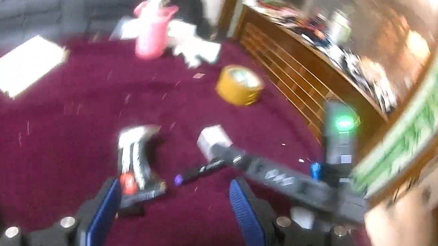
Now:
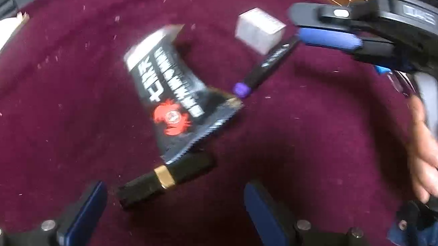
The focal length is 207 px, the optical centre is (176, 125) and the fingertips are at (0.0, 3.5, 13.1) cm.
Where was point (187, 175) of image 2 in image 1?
[127, 214]
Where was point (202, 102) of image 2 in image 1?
[145, 181]
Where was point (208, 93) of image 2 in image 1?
[149, 179]
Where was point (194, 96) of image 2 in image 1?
[143, 177]
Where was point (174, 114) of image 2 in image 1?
[130, 182]
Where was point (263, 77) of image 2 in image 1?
[195, 177]
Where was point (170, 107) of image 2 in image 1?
[130, 177]
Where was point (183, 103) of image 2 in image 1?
[136, 179]
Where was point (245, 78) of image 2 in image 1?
[185, 173]
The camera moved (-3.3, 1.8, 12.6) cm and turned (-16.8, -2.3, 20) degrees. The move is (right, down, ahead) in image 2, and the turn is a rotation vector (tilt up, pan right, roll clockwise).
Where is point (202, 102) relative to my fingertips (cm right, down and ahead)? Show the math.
Match in image 1: (145, 181)
Lens distortion: small
Corrected for the turn = (145, 181) rotated by (16.8, 2.3, -20) degrees = (164, 126)
Shift in x = 164 - 202 = -38 px
Pixels from centre = 164 - 176 = -12 px
Depth = (focal length × move right - pixels from centre × move ahead) / shift = (207 × (-3.3) - (-12) × 12.6) / (-38) = (-683.1 - (-151.2)) / (-38) = -531.9 / (-38) = 14.0 cm
Right of the camera = (x - centre x) × depth / focal length = (202 - 176) × 14.0 / 207 = 1.8 cm
Down from the camera = (y - centre y) × depth / focal length = (102 - 125) × 14.0 / 207 = -1.6 cm
Offset = (right, down, depth) - fingertips = (1.8, -1.6, 14.0) - (0.0, 3.5, 13.1) = (1.8, -5.1, 0.9) cm
Is that point where the fingertips would close? no
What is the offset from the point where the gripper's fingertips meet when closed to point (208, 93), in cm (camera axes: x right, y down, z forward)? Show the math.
Match in image 1: (149, 179)
Lens distortion: small
Corrected for the turn = (149, 179) rotated by (16.8, 2.3, -20) degrees = (167, 123)
Shift in x = 167 - 208 = -41 px
Pixels from centre = 167 - 176 = -9 px
Depth = (focal length × move right - pixels from centre × move ahead) / shift = (207 × (-3.3) - (-9) × 12.6) / (-41) = (-683.1 - (-113.4)) / (-41) = -569.7 / (-41) = 13.9 cm
Right of the camera = (x - centre x) × depth / focal length = (208 - 176) × 13.9 / 207 = 2.1 cm
Down from the camera = (y - centre y) × depth / focal length = (93 - 125) × 13.9 / 207 = -2.1 cm
Offset = (right, down, depth) - fingertips = (2.1, -2.1, 13.9) - (0.0, 3.5, 13.1) = (2.1, -5.6, 0.8) cm
Is that point where the fingertips would close? no
